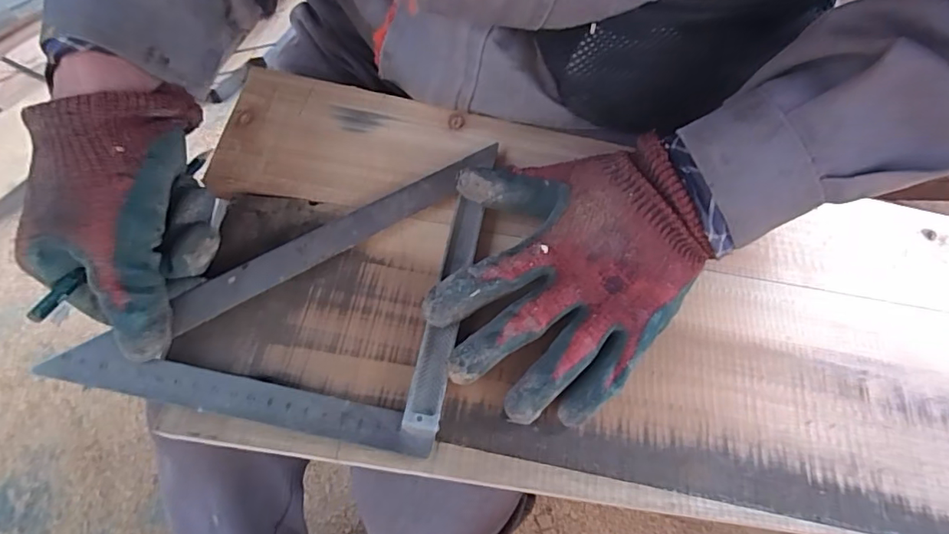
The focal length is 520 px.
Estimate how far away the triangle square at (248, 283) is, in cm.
31.7
